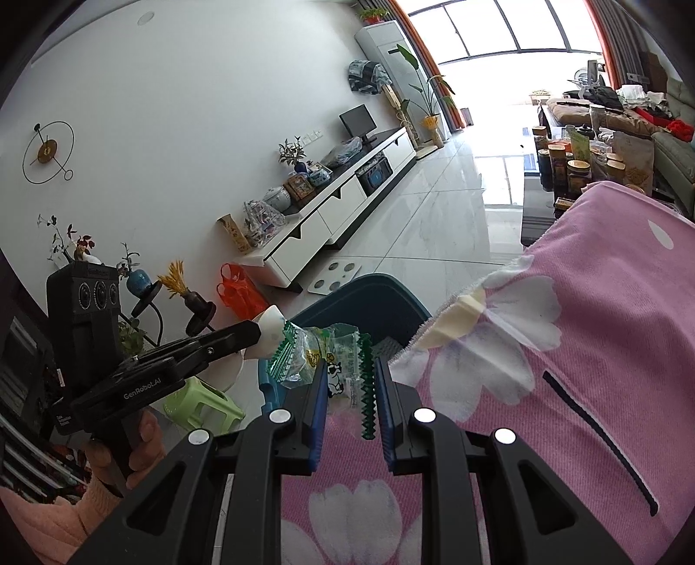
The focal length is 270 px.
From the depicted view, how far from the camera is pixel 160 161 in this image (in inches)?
44.01

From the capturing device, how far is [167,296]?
126.5cm

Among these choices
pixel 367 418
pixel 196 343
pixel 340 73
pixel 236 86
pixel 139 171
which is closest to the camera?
pixel 367 418

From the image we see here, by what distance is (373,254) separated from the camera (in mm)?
1574

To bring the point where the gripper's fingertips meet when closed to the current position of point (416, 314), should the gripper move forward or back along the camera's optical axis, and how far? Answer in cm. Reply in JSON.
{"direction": "forward", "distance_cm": 14.1}

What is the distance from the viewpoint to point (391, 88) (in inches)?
83.90

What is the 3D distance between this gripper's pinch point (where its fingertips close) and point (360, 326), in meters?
0.23

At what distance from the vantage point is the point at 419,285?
122.0 centimetres

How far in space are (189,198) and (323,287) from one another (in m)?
1.00

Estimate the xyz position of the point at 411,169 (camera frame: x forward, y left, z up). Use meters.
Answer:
(2.328, -0.600, 1.282)

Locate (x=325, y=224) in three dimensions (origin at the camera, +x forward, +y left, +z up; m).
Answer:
(1.685, 0.155, 0.495)

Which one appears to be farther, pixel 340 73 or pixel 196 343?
pixel 340 73

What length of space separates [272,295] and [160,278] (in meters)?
0.77

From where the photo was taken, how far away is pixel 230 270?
4.783 ft

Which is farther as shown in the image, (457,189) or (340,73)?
(340,73)

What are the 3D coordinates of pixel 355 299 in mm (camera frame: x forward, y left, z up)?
(330, -6, 2)

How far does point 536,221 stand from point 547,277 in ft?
2.30

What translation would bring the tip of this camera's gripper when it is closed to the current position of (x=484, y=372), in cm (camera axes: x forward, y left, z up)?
(0.2, -7.4, -0.3)

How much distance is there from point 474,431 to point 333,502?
0.283ft

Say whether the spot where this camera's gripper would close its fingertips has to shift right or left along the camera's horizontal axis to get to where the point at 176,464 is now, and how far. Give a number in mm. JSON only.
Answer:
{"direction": "left", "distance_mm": 48}

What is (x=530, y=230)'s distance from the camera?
62.6 centimetres

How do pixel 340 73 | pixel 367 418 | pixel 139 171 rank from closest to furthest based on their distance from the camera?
pixel 367 418, pixel 139 171, pixel 340 73

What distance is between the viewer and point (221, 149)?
4.513ft

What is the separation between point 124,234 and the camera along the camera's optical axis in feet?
3.46

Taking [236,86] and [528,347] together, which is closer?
[528,347]

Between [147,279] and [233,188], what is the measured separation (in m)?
0.82

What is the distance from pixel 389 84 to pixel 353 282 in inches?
113.84
